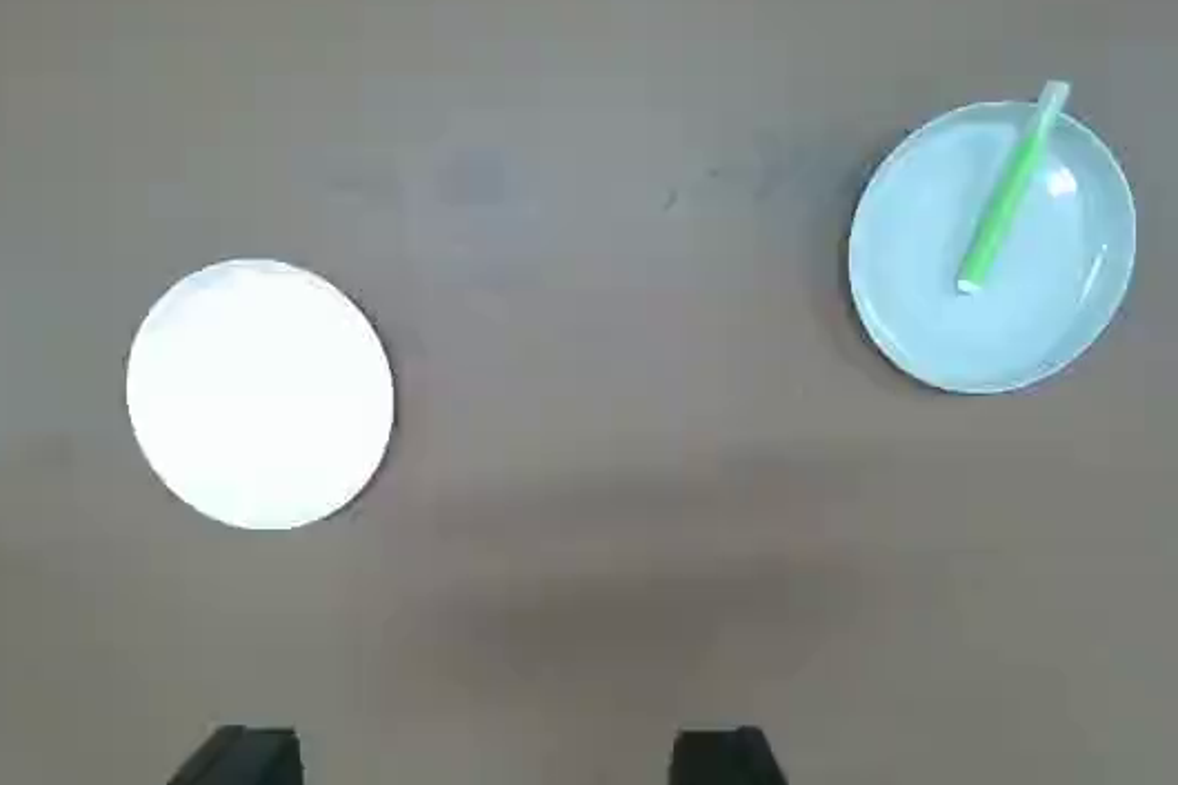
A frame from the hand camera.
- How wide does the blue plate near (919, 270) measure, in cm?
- Around 18.5 centimetres across.
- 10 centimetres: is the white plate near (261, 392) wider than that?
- Yes
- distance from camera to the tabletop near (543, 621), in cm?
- Looks like 62.6 centimetres.
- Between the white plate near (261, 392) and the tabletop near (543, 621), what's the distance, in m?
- That's roughly 0.258 metres.
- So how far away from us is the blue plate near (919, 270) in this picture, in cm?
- It's 57.0 centimetres away.
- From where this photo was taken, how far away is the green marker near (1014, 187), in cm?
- Estimated at 54.6 centimetres.
